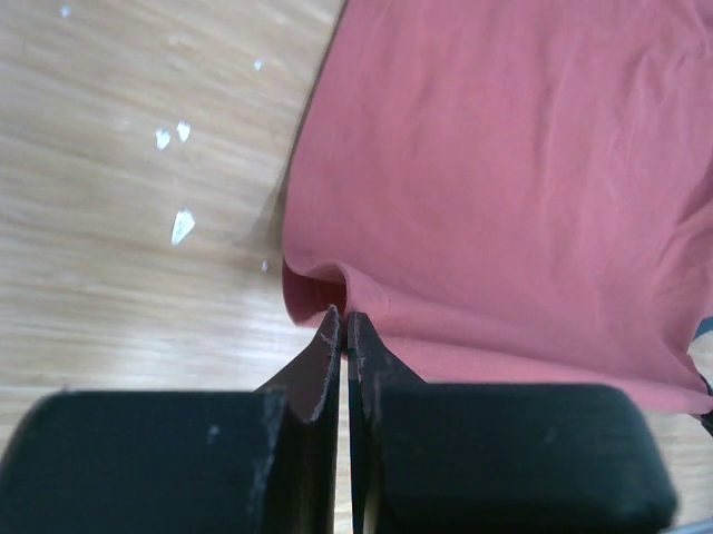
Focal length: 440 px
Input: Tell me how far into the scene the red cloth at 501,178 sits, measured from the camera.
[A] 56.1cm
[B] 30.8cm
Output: B
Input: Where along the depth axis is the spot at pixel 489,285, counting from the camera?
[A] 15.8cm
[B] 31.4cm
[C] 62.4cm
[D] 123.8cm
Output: B
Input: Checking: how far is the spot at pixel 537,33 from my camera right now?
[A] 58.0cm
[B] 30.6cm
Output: B
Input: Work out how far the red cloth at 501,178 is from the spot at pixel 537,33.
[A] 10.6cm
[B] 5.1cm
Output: A
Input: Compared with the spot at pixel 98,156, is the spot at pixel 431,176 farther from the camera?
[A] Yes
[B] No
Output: A
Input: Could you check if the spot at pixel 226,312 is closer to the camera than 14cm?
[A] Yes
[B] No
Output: B
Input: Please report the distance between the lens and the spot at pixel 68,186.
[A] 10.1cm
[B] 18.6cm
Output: B
